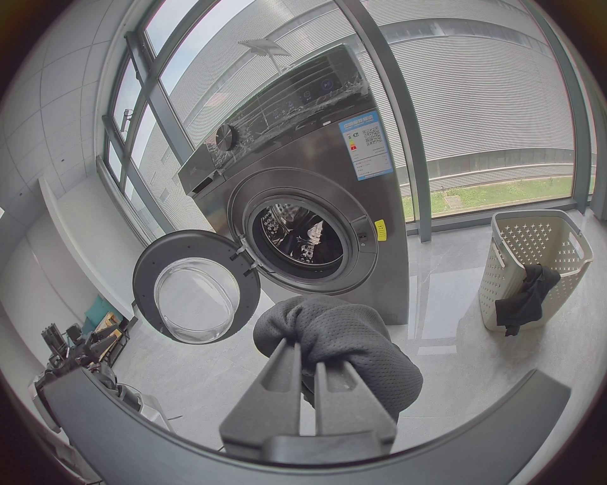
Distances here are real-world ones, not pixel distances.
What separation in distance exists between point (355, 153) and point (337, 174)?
54 millimetres

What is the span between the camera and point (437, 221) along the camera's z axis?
847mm

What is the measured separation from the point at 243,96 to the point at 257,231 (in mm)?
922

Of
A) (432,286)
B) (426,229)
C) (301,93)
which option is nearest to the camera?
(301,93)

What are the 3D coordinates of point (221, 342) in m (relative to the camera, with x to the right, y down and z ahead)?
(-0.525, 0.639, 0.883)

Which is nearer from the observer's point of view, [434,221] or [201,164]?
[201,164]

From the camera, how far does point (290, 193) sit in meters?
0.372

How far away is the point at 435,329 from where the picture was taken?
19.08 inches

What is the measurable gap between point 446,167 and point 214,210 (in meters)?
1.133

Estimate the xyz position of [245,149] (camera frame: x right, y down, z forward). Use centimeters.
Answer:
(-12.8, -20.3, 31.6)

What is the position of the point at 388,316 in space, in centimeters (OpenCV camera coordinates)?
(31.7, 27.8, 54.5)

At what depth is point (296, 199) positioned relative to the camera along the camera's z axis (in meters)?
0.375

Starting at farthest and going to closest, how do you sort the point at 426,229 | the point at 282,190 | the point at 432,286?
the point at 426,229 → the point at 432,286 → the point at 282,190

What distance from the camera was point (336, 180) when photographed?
31.0cm

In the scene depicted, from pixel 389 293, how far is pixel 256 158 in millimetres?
521

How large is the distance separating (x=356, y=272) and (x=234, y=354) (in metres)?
0.842

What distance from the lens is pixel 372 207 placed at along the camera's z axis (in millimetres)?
320

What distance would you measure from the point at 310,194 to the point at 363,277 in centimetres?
28.3

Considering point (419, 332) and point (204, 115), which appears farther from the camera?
point (204, 115)

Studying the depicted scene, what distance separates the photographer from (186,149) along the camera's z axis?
3.554ft

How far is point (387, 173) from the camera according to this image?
0.874ft

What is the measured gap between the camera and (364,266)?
1.423ft

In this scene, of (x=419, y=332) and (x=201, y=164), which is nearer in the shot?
(x=201, y=164)
